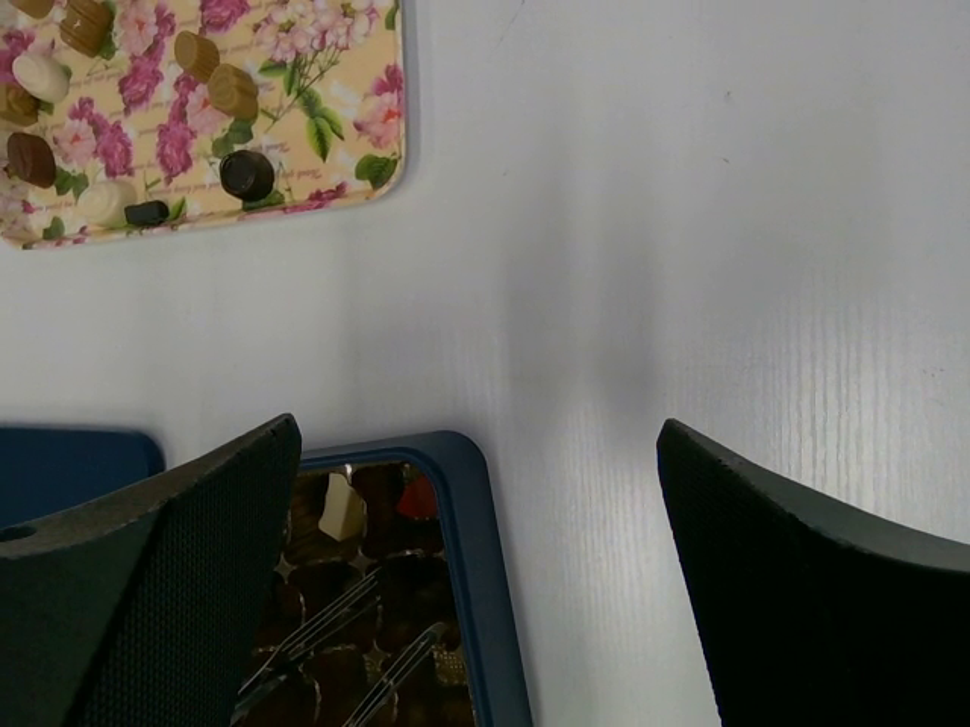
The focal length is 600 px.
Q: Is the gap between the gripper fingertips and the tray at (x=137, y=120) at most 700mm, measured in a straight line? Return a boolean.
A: true
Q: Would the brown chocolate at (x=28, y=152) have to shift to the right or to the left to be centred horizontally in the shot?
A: right
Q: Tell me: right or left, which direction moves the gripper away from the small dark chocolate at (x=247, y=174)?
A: right
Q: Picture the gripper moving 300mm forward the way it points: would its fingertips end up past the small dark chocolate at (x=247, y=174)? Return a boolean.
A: true
